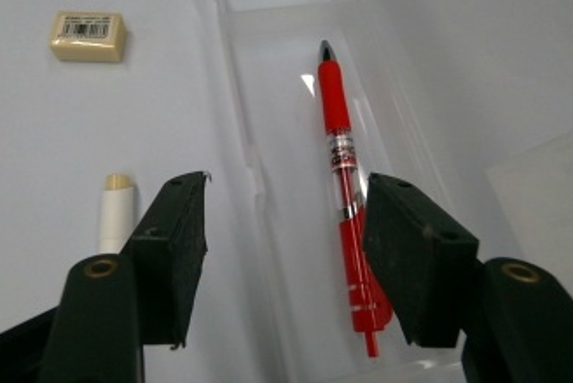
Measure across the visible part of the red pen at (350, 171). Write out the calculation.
Actual size ≈ 13.5 cm
Edges: (334, 57), (377, 354)
Apparent size = √((377 - 334)² + (354 - 57)²) = 300 px
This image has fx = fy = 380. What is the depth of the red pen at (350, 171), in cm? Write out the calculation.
Distance from the camera = focal length × actual size / apparent size = 380 × 13.5 / 300 = 17.1 cm
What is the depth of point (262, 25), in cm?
21.1
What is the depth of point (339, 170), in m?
0.169
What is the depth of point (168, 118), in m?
0.186
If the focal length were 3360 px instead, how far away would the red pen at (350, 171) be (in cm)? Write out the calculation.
Distance from the camera = focal length × actual size / apparent size = 3360 × 13.5 / 300 = 151.2 cm
